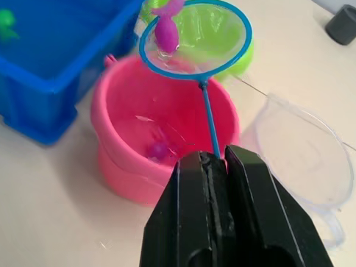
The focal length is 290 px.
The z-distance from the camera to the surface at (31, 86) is 19 cm.
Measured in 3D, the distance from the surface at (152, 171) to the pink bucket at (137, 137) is 9 cm.
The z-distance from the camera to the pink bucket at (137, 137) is 27 cm.
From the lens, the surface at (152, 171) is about 18 cm away.
